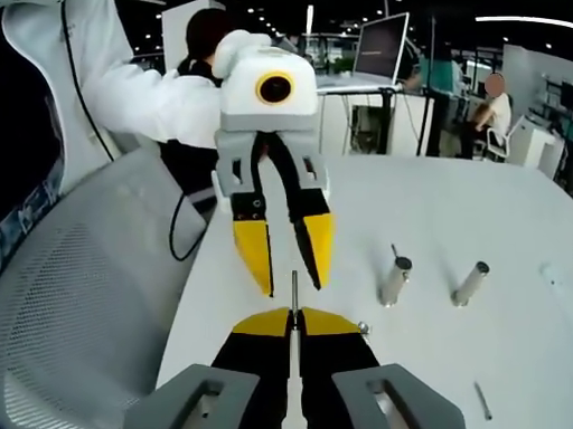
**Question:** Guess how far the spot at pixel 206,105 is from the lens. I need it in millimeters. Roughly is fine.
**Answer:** 240

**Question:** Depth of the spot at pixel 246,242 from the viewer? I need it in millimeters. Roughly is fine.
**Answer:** 142

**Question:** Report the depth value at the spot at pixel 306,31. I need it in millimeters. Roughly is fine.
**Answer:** 3924

